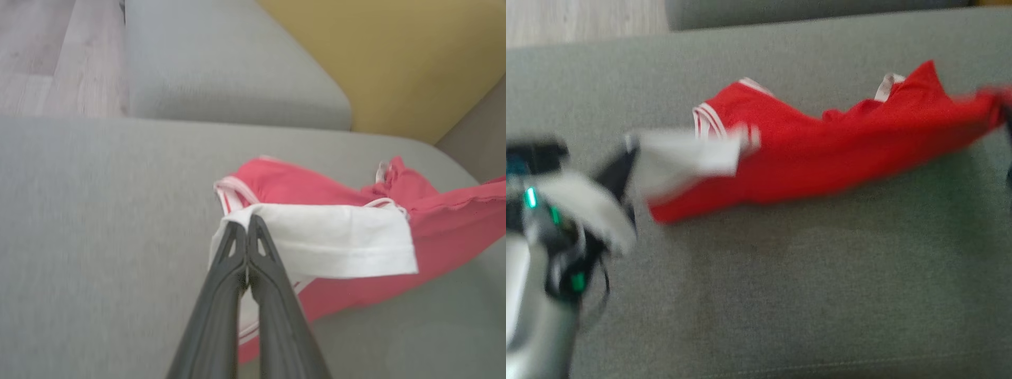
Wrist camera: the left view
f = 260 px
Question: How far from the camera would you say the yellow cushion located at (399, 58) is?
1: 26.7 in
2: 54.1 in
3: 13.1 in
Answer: 1

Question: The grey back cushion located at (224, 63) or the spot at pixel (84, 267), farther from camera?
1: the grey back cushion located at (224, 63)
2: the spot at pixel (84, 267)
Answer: 1

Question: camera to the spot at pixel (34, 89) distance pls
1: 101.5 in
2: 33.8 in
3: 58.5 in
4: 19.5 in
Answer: 2

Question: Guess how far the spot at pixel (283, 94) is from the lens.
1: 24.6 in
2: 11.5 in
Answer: 1

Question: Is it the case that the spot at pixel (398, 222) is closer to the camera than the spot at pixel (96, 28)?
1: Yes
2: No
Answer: 1

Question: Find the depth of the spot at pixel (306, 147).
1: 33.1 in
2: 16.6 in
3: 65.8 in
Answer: 2

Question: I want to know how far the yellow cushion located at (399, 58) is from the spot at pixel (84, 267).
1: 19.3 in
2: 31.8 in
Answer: 2

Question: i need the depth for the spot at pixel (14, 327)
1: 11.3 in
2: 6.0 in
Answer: 2

